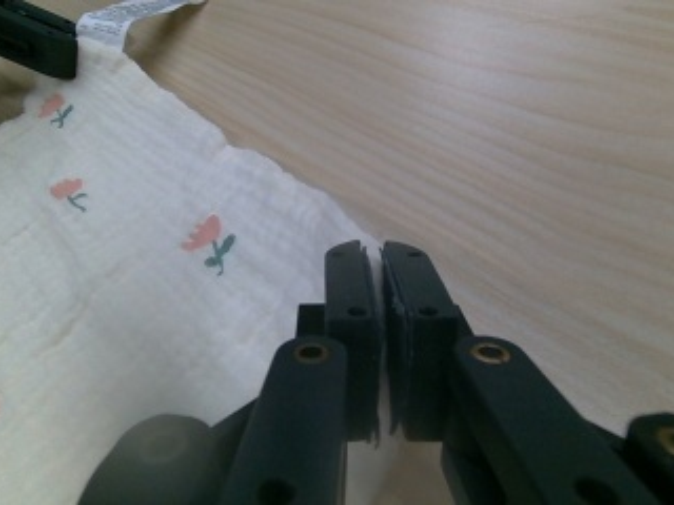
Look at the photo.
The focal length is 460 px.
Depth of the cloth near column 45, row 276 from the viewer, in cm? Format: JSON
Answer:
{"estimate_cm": 17.7}
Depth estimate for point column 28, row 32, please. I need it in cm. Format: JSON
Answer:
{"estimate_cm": 23.0}
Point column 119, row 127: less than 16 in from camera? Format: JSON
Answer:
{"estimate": true}
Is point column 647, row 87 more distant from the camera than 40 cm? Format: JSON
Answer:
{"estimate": false}
